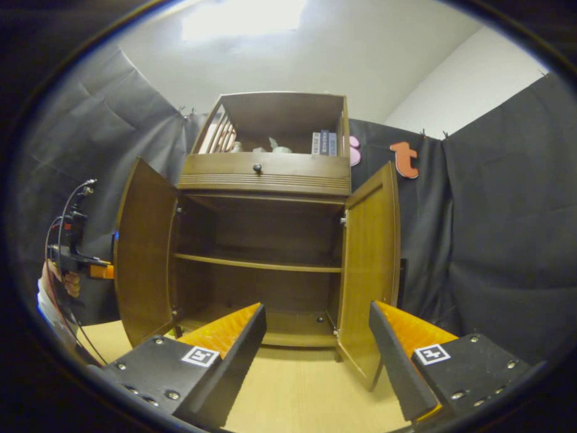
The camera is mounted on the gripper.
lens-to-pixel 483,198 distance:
50.5 cm
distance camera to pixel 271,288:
68.2 cm
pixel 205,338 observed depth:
9.0 cm
